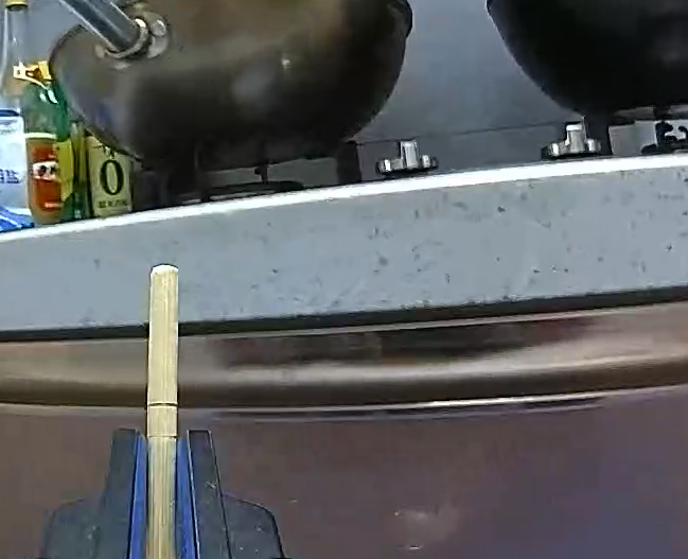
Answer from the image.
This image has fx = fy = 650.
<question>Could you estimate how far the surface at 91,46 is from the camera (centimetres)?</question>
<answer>It's about 43.1 cm away.</answer>
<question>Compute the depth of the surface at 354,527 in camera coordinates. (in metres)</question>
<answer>0.251 m or so.</answer>
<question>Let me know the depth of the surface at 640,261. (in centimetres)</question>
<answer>Roughly 21.6 cm.</answer>
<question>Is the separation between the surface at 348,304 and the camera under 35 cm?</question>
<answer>Yes.</answer>
